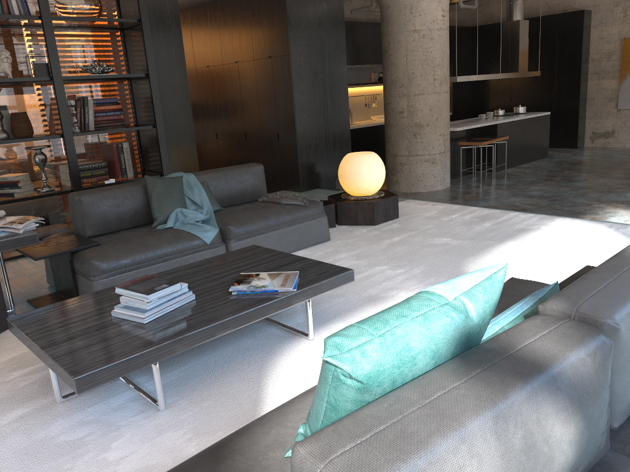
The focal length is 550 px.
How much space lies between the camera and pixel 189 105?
5.80 m

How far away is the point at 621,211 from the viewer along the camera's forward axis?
680 cm

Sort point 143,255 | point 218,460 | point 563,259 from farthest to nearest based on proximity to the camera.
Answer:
point 563,259 > point 143,255 > point 218,460

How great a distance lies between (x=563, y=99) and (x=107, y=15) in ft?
34.6

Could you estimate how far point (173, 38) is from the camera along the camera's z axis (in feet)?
18.3

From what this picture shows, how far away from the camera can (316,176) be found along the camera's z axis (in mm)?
7284

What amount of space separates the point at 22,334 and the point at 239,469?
1.59 m

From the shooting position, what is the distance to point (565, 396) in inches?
44.4

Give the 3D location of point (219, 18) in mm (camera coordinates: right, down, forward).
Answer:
(-1325, -3020, 7554)

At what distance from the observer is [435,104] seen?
28.3 ft

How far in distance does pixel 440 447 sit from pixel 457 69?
45.7ft

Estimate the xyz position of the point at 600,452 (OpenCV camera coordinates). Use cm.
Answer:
(66, 50, 126)

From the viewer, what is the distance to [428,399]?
1.04m

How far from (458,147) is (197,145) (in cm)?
462

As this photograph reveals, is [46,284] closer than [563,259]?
No

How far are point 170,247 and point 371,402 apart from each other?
281 centimetres

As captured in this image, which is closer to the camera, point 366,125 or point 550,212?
point 550,212

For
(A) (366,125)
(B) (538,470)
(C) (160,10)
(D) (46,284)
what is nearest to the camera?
(B) (538,470)

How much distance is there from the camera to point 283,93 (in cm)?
694

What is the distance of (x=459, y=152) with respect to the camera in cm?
992

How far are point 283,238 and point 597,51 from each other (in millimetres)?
11081

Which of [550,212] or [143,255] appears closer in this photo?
[143,255]

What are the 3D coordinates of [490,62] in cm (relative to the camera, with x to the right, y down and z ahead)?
(440, -435, 1371)
